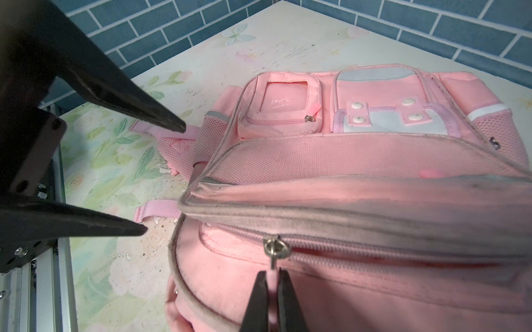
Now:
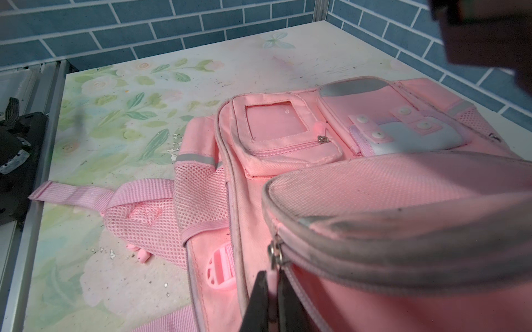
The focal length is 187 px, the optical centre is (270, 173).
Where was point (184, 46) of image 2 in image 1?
[154, 63]
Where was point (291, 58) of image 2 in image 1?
[253, 50]
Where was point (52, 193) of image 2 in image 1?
hidden
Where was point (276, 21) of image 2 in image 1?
[236, 14]
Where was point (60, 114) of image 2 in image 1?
[62, 155]
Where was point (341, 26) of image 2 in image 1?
[300, 3]
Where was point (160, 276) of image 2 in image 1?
[166, 265]
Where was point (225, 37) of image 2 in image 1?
[191, 43]
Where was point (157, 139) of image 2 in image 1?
[145, 157]
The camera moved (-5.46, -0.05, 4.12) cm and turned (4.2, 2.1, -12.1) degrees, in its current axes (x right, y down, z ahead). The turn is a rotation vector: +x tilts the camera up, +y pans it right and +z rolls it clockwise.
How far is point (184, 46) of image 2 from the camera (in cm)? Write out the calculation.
Same point in image 1: (154, 63)
Lens distortion: small, but non-square pixels can throw off triangulation
Estimated depth ≈ 53.0 cm
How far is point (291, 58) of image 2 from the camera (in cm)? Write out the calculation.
Same point in image 1: (253, 50)
Lens distortion: small, but non-square pixels can throw off triangulation
Estimated depth ≈ 46.4 cm
